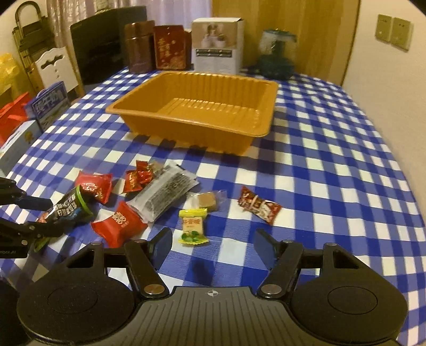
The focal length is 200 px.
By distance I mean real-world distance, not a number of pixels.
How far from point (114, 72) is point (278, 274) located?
104.3 cm

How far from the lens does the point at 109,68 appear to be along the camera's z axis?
76.0cm

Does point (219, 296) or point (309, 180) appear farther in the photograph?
point (309, 180)

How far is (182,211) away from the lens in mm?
230

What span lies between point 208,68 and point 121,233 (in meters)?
0.54

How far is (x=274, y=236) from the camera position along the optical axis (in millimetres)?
214

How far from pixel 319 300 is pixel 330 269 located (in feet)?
0.07

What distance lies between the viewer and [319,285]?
54 mm

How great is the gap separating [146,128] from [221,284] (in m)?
0.27

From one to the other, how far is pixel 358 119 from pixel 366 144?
0.402 ft

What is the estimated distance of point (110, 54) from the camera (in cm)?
70.0

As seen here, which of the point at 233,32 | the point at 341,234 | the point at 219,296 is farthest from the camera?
the point at 233,32

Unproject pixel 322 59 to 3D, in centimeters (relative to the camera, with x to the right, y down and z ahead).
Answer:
(39.3, -45.0, 53.3)

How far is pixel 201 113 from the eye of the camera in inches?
15.47

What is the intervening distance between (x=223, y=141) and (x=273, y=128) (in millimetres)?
133

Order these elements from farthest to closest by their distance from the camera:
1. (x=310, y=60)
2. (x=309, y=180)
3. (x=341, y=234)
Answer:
(x=310, y=60) > (x=309, y=180) > (x=341, y=234)

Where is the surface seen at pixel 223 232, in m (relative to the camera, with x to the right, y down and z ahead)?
(0.012, 0.054, 0.218)

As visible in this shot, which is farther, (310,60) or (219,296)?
(310,60)

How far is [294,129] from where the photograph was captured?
359 mm

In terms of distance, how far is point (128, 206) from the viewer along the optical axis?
0.22 metres

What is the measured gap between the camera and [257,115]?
1.258 feet

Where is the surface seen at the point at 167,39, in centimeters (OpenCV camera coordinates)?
(-14.6, -46.3, 50.0)

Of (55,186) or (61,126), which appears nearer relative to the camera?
(55,186)
